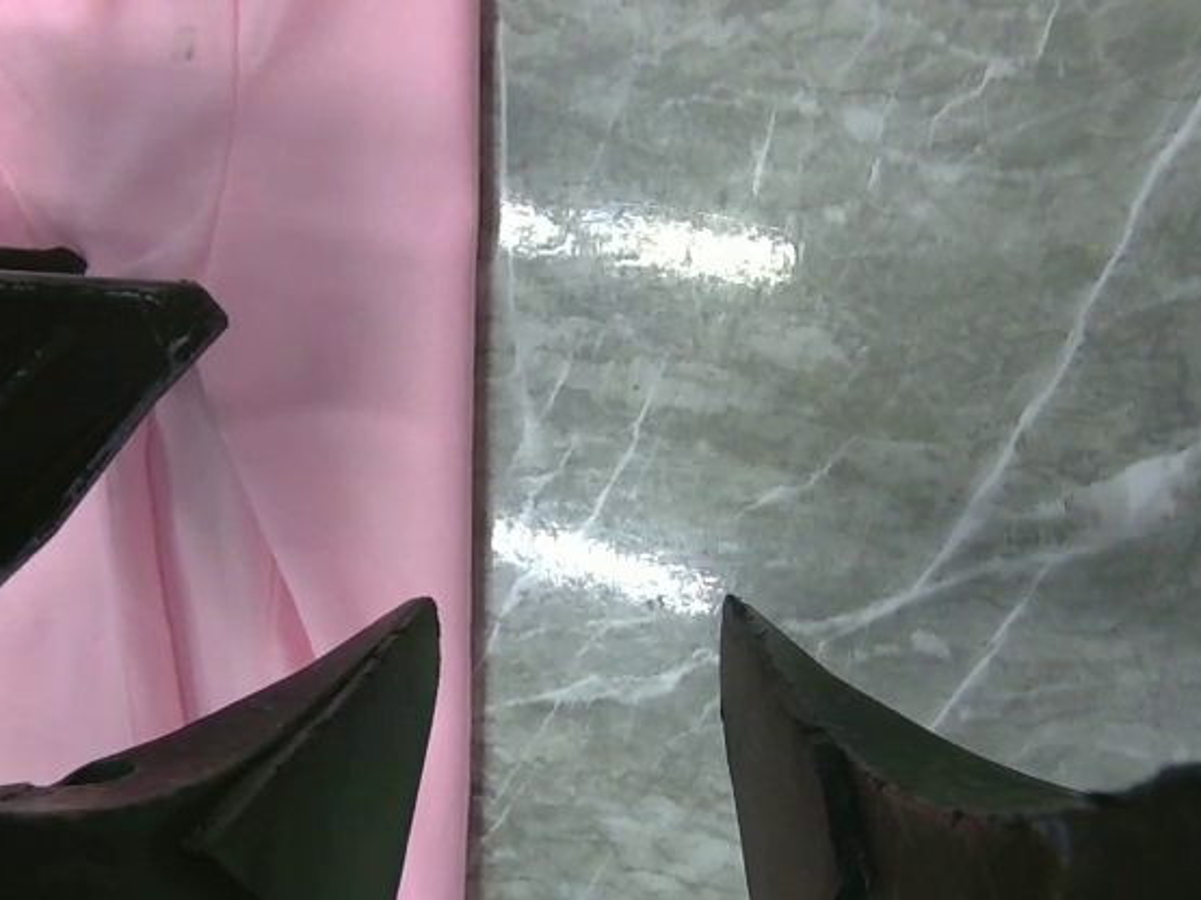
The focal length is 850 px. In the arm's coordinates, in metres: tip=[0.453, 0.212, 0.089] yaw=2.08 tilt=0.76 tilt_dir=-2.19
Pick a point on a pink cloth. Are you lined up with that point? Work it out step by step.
Pink cloth: at (273, 152)
Going straight down, the gripper lands at: (695, 535)
Error right in the image ≈ -0.121 m
Error up in the image ≈ 0.100 m
Image right, in the arm's axes = (cos(yaw), sin(yaw)) = (cos(2.08), sin(2.08)) = (-0.487, 0.873)
Image up, in the arm's axes = (-sin(yaw), cos(yaw)) = (-0.873, -0.487)
Move = error right × image right + error up × image up = -0.121 × (-0.487, 0.873) + 0.100 × (-0.873, -0.487) = (-0.028, -0.154) m
Target = tip + move = (0.453, 0.212) + (-0.028, -0.154) = (0.425, 0.058) m
Distance to move = √((-0.028)² + (-0.154)²) = 0.157 m
Lined up (within 0.02 m)? 0.157 ≥ 0.02, so no
